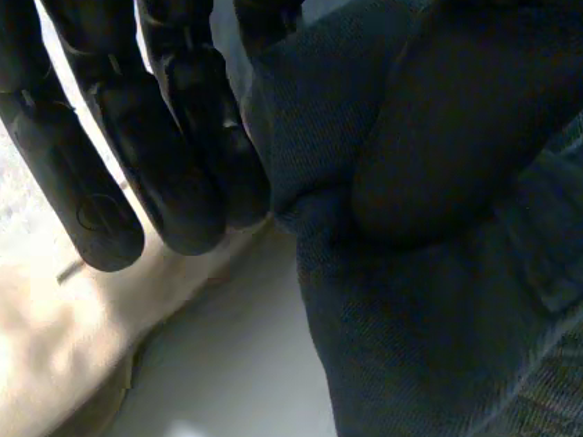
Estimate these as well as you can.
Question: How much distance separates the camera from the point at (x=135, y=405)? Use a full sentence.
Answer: The estimated depth of the point at (x=135, y=405) from the camera is 17.8 cm.

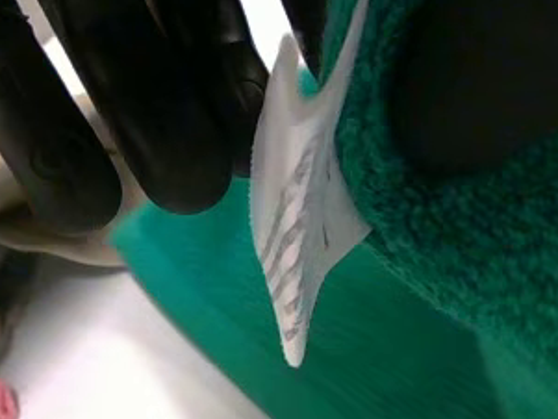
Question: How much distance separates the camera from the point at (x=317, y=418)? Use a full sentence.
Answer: The estimated depth of the point at (x=317, y=418) from the camera is 20.6 cm.

